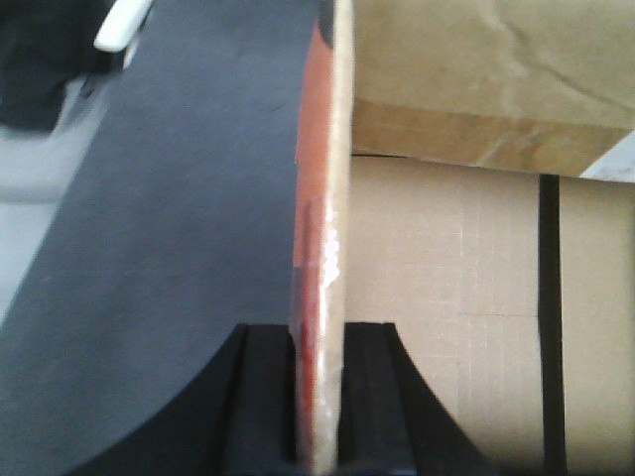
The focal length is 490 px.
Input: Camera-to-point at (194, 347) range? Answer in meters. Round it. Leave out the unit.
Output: 0.48
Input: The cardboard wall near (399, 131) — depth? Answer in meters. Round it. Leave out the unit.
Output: 0.23
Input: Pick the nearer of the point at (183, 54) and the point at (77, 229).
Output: point at (77, 229)
